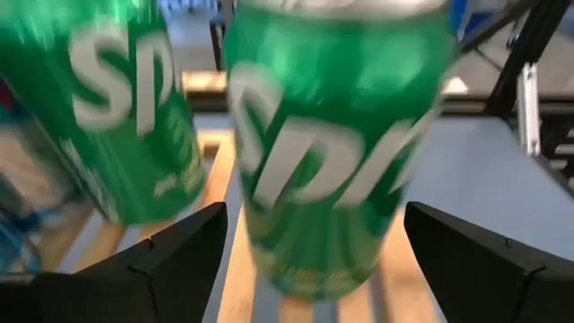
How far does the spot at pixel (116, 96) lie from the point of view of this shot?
The spot at pixel (116, 96) sits about 11.3 cm away.
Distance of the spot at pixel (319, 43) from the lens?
Maybe 6.5 cm.
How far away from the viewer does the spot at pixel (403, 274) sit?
Roughly 14.9 cm from the viewpoint.
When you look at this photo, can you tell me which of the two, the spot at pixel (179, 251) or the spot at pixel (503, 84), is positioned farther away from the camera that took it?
It's the spot at pixel (503, 84).
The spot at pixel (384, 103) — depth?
6.7 cm, roughly.
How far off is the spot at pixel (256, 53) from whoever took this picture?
The depth is 7.1 cm.
